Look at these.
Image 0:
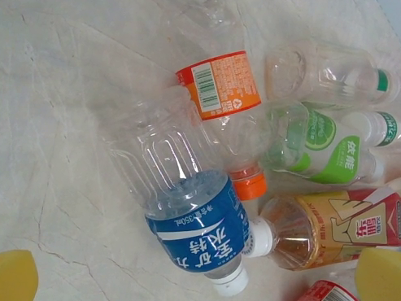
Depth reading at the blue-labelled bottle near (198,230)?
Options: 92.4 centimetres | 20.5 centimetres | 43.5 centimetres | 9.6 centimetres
20.5 centimetres

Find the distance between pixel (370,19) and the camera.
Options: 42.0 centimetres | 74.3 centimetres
42.0 centimetres

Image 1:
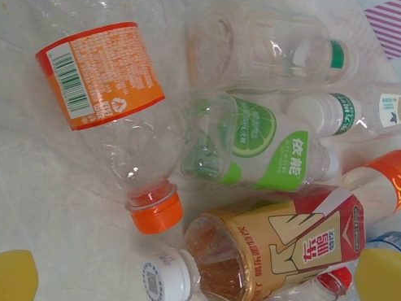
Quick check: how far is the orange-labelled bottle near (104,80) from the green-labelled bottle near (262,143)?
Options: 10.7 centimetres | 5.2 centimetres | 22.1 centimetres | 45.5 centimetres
10.7 centimetres

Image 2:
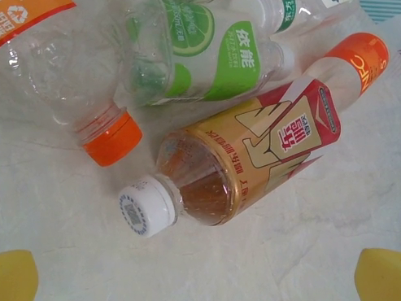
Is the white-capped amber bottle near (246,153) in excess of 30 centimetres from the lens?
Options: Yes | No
No

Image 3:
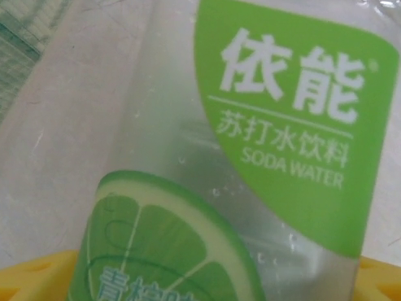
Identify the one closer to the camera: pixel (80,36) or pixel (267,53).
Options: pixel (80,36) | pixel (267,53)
pixel (267,53)

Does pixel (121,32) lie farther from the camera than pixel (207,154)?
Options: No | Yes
Yes

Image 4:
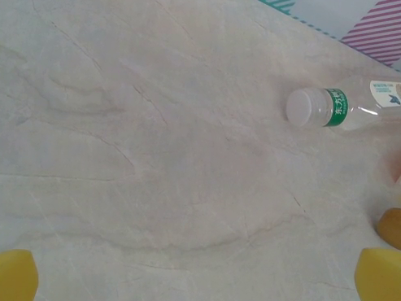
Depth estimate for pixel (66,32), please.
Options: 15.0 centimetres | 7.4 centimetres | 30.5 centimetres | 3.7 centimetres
30.5 centimetres

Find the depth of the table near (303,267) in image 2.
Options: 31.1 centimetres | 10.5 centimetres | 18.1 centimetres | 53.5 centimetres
31.1 centimetres

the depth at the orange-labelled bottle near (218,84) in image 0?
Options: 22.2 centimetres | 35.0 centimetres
22.2 centimetres

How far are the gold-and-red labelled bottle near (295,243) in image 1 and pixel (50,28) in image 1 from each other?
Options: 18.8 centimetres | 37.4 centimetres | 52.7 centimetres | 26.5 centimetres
18.8 centimetres

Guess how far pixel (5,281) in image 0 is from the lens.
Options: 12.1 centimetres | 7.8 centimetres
7.8 centimetres

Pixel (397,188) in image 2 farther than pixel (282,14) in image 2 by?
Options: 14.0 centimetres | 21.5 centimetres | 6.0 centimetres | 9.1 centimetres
21.5 centimetres

